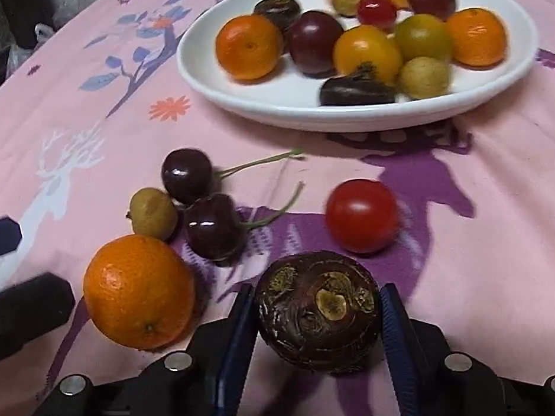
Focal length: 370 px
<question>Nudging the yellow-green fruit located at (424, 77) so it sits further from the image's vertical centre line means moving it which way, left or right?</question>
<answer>right</answer>
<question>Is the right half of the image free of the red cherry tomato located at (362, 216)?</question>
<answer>no</answer>
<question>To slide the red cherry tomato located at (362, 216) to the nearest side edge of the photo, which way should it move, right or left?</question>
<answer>right</answer>
